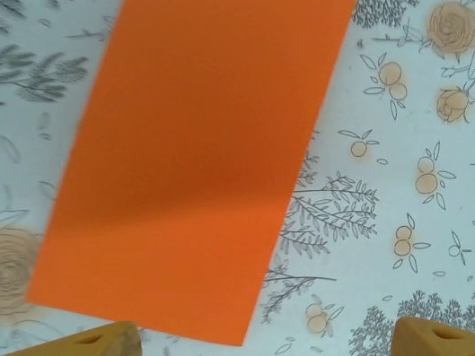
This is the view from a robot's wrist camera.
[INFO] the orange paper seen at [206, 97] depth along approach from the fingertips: 9 cm.
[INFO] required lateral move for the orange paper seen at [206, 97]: Left.
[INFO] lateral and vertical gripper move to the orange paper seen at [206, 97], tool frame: Left: 3 cm / up: 5 cm.
